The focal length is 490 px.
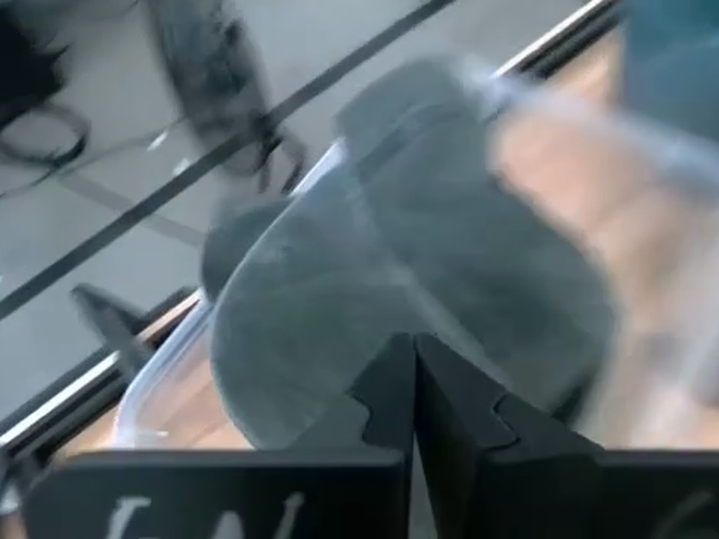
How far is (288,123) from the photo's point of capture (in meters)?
1.657

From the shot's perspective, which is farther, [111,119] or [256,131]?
[111,119]

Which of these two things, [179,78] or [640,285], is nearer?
[640,285]

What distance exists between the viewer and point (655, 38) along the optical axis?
308 mm

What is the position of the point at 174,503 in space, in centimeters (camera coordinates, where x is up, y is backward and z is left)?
(-1.7, -3.5, 1.3)

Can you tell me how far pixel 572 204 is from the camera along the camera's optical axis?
37.0 cm

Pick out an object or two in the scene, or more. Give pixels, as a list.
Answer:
- grey hat (411, 256)

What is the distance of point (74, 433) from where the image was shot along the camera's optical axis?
36.8cm

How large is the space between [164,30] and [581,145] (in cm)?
120.8

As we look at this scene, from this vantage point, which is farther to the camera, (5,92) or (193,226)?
(5,92)

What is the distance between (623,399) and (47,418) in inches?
16.30

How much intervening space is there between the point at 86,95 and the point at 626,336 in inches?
81.95

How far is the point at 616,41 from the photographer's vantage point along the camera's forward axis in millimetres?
429

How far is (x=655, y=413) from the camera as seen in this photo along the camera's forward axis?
0.977ft

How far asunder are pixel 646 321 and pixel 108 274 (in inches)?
59.02

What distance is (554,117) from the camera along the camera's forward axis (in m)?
0.408

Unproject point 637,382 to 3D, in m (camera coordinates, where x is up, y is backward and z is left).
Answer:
(-0.073, -0.308, -0.180)

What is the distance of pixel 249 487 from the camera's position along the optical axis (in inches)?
1.37
